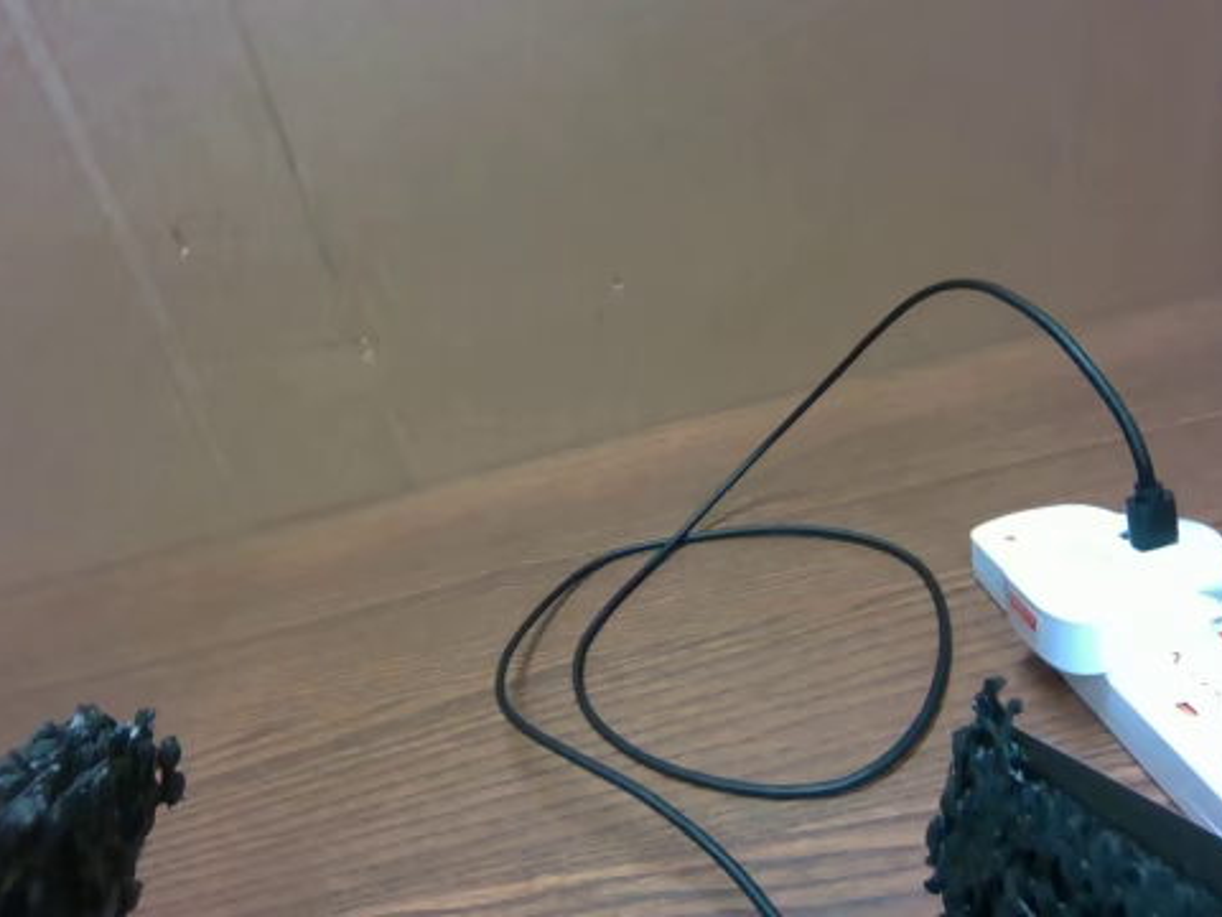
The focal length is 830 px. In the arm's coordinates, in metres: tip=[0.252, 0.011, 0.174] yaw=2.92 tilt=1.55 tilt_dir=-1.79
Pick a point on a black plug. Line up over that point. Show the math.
Black plug: pixel (1154, 513)
Where the gripper would land: below the image
Offset right in the image ≈ 0.195 m
Offset up in the image ≈ 0.202 m
Image right, in the arm's axes = (cos(yaw), sin(yaw)) = (cos(2.92), sin(2.92)) = (-0.976, 0.220)
Image up, in the arm's axes = (-sin(yaw), cos(yaw)) = (-0.220, -0.976)
Move = offset right × image right + offset up × image up = 0.195 × (-0.976, 0.220) + 0.202 × (-0.220, -0.976) = (-0.235, -0.154) m
New position = tip + move = (0.252, 0.011) + (-0.235, -0.154) = (0.017, -0.143) m
Distance to move = √((-0.235)² + (-0.154)²) = 0.281 m
Lined up already (within 0.02 m)? 0.281 ≥ 0.02, so no
